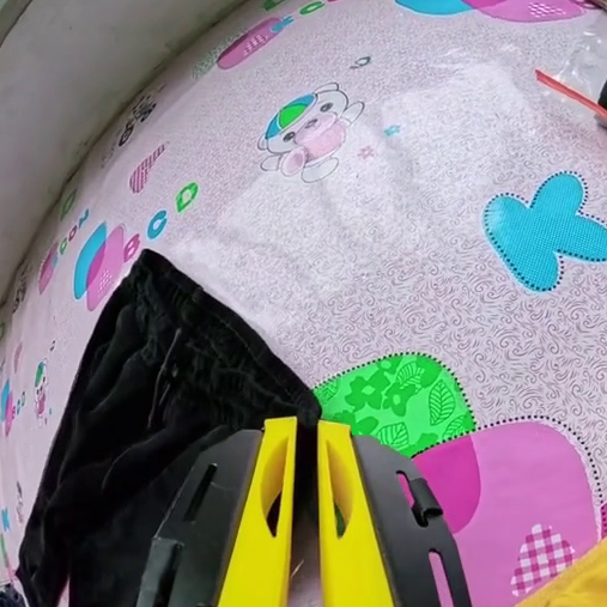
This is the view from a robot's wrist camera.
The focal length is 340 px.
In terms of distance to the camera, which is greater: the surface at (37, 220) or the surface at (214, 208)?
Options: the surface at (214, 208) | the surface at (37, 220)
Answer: the surface at (37, 220)
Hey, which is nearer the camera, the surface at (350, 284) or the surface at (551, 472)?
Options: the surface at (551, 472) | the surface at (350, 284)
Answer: the surface at (551, 472)
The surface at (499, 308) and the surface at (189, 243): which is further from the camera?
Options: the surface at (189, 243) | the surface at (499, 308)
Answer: the surface at (189, 243)
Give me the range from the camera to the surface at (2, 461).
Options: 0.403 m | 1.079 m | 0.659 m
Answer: 1.079 m
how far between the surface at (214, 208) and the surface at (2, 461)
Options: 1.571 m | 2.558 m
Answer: 1.571 m
